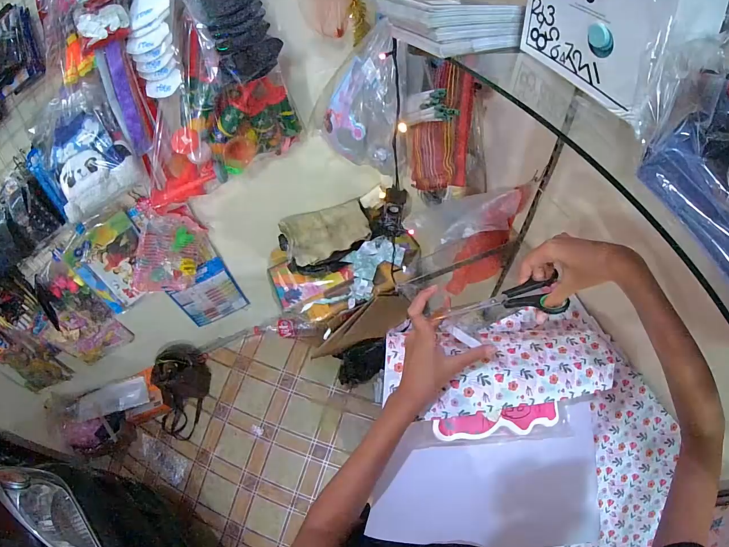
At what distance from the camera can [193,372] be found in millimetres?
1460

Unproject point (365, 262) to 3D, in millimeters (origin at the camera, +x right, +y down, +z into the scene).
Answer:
(4, -35, 1104)

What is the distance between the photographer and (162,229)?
89.7 centimetres

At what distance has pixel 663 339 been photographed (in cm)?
25.5

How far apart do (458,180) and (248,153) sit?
501mm

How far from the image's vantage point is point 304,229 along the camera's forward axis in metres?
1.159

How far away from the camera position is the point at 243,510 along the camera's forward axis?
1167 mm

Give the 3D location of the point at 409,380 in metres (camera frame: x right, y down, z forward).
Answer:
(0.052, 0.126, 0.396)

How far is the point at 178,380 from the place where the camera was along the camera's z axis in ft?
4.680

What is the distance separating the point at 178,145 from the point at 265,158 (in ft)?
0.906

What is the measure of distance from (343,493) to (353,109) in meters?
0.672

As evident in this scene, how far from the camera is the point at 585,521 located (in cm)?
33.7

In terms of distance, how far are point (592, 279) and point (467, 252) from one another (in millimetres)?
438

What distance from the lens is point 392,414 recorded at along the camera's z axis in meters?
0.382

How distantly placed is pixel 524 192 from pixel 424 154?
0.641 feet

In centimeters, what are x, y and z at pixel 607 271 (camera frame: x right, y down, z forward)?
(23.7, -0.4, 28.2)

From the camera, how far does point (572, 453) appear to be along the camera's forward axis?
0.393 metres

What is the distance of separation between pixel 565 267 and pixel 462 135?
0.977 feet
